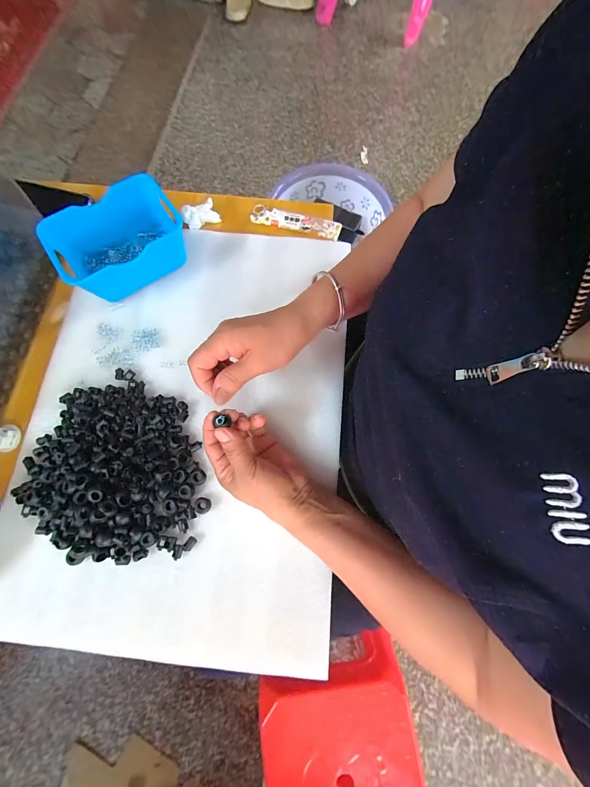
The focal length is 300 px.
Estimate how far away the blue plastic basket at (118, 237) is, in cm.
38.1
